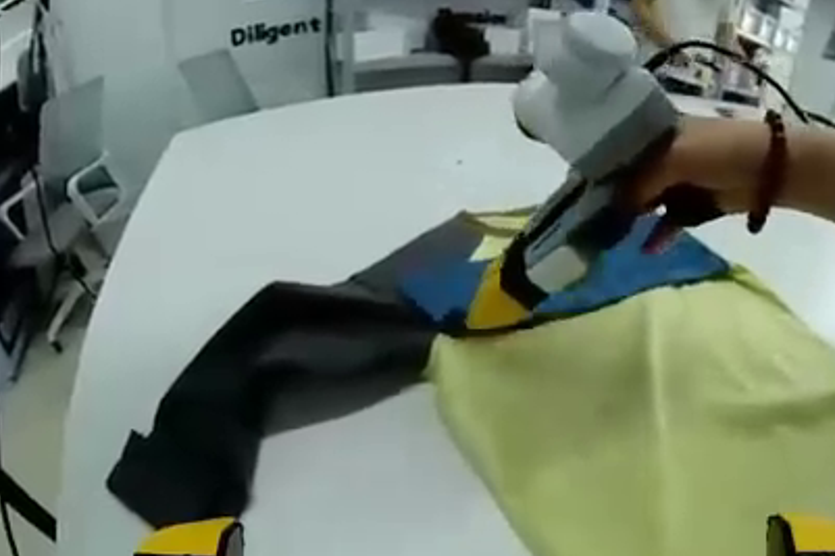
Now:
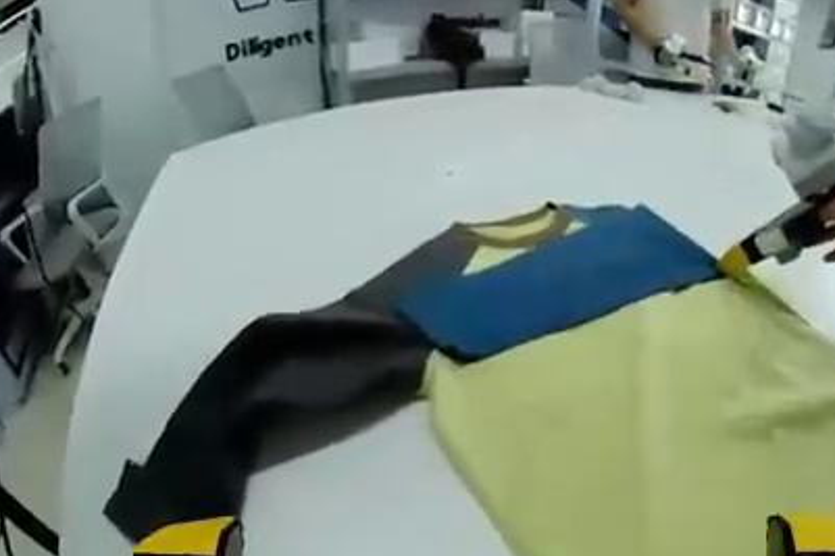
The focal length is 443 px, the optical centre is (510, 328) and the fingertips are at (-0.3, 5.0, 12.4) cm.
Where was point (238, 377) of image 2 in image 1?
[246, 344]
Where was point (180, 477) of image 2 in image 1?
[184, 442]
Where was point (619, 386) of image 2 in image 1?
[622, 376]
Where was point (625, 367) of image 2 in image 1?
[628, 358]
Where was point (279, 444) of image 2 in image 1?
[286, 412]
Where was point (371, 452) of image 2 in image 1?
[376, 429]
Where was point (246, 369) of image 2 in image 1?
[255, 336]
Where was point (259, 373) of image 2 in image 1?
[267, 341]
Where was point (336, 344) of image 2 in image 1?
[344, 318]
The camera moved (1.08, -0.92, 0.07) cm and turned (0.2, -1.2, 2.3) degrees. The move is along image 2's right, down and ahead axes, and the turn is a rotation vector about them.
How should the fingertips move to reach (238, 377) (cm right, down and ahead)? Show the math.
Match in image 1: (246, 344)
Lens distortion: too large to triangulate
Depth ≈ 26.6 cm
Right of the camera ≈ -19.0 cm
Down from the camera ≈ 3.4 cm
Offset = (right, down, depth) - fingertips = (-19.0, 3.4, 26.6) - (-0.3, 5.0, 12.4) = (-18.7, -1.6, 14.2) cm
If I closed now, would that point be between the fingertips? no
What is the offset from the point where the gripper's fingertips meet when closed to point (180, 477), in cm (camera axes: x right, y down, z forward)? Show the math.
Match in image 1: (184, 442)
Lens distortion: too large to triangulate
Depth ≈ 20.7 cm
Right of the camera ≈ -20.6 cm
Down from the camera ≈ 9.3 cm
Offset = (right, down, depth) - fingertips = (-20.6, 9.3, 20.7) - (-0.3, 5.0, 12.4) = (-20.3, 4.3, 8.3) cm
If I closed now, would that point be between the fingertips? no
